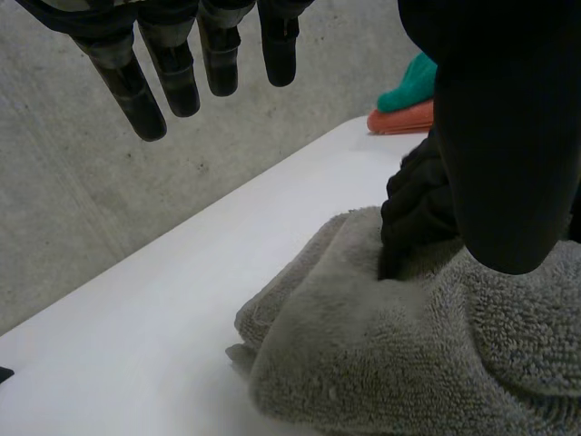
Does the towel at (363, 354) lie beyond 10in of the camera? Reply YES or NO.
NO
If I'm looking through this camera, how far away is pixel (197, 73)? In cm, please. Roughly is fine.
It's 68cm away.
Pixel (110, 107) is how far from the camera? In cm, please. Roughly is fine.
59cm.
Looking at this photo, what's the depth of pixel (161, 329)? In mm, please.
366mm.
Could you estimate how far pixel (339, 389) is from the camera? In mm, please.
Somewhere near 174mm.
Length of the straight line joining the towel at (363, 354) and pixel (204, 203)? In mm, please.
About 591mm apart.
